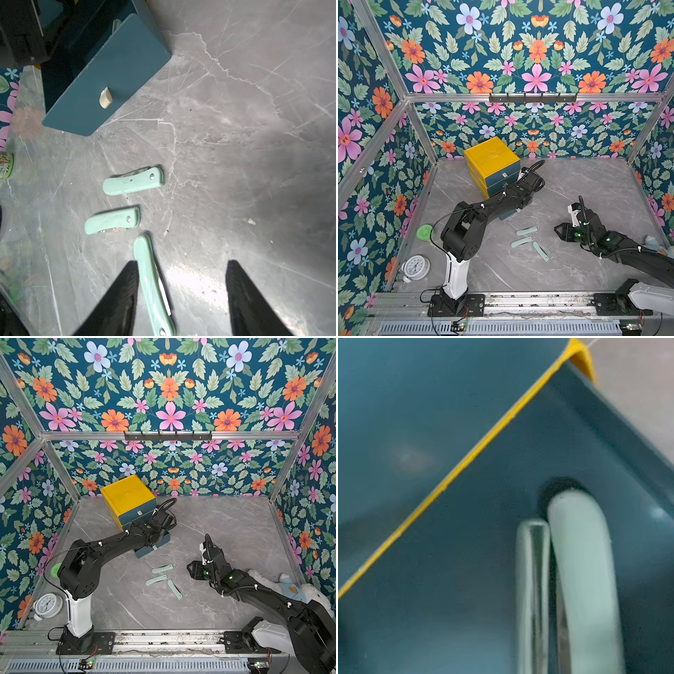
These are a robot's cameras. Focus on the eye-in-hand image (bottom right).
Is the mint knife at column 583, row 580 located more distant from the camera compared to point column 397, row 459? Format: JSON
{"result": true}
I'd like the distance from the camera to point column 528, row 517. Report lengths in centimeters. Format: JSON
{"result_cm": 20.5}
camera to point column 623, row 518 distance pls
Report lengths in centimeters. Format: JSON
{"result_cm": 19.3}
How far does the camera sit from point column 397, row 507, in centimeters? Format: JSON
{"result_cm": 12.0}
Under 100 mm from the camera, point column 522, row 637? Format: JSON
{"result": false}
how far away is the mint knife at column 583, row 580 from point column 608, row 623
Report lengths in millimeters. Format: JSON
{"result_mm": 17}
